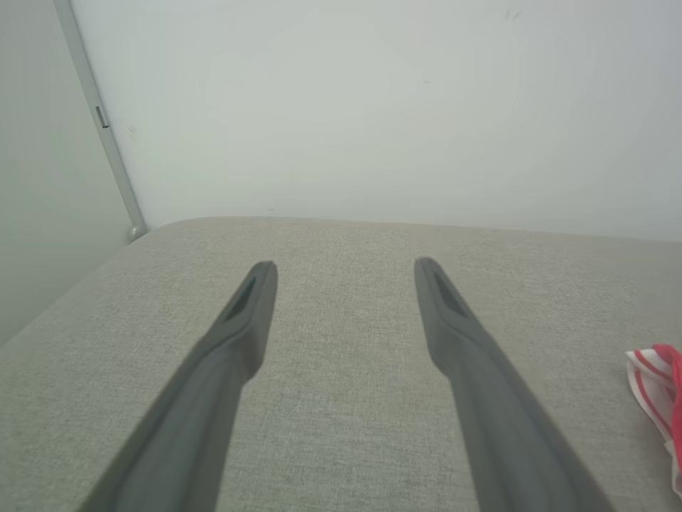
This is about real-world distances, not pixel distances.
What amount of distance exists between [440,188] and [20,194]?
635 mm

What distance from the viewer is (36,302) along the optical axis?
0.54 metres

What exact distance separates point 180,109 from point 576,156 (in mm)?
667

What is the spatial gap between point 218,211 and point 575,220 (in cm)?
66.9

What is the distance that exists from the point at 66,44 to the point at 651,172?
0.95 meters

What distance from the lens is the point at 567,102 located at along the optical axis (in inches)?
19.32

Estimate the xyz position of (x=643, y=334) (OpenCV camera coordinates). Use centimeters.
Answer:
(24.6, 6.4, 26.5)

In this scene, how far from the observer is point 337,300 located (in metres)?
0.32

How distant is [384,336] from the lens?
0.915 ft

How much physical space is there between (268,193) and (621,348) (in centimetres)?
57.6

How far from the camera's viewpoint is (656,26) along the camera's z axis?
42.1cm

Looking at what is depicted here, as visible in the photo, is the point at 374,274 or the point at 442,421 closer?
the point at 442,421

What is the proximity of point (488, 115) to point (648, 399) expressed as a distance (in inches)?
17.34

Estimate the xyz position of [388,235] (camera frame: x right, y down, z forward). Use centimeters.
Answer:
(5.9, -2.7, 43.5)

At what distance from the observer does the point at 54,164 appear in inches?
21.49

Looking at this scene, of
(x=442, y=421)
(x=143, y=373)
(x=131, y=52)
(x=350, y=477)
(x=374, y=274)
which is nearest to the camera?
(x=350, y=477)

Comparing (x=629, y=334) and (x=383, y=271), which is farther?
(x=383, y=271)

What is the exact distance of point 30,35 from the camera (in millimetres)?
481

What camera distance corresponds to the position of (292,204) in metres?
0.67

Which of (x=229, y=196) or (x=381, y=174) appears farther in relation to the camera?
(x=229, y=196)

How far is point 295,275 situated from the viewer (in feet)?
1.17

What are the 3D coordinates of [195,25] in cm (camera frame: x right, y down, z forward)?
(-22.4, -35.4, 52.8)

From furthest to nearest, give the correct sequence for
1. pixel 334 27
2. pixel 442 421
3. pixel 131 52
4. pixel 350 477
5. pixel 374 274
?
pixel 131 52
pixel 334 27
pixel 374 274
pixel 442 421
pixel 350 477
